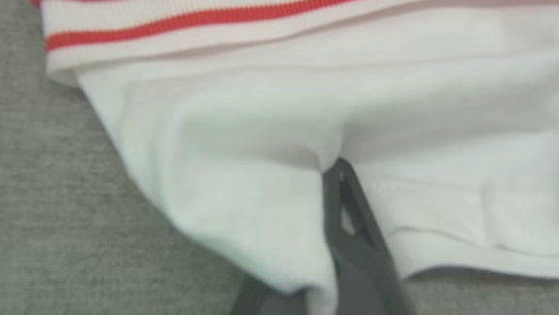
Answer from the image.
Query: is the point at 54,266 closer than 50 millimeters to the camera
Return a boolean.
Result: False
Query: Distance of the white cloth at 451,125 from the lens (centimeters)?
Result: It's roughly 10.5 centimeters from the lens.
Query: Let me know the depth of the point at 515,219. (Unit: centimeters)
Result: Close to 10.6 centimeters.
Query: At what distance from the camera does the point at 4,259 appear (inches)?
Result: Roughly 3.7 inches from the viewpoint.
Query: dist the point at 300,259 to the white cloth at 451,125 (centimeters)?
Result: That's roughly 5.3 centimeters.
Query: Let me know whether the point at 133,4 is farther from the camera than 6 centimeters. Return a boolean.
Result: True
